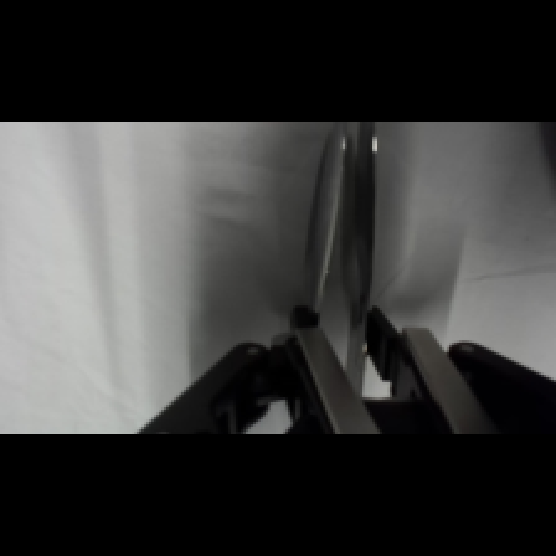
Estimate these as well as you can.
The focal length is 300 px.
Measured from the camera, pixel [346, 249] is 14.9 centimeters away.
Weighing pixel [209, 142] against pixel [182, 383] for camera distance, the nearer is pixel [209, 142].
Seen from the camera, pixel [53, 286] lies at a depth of 15.9 centimeters.
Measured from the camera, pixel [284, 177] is 14.6 centimeters away.
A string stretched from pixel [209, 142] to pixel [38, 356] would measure 15.1 centimeters.
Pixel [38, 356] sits 16.9 centimeters from the camera.
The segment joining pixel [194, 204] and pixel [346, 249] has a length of 7.8 centimeters.
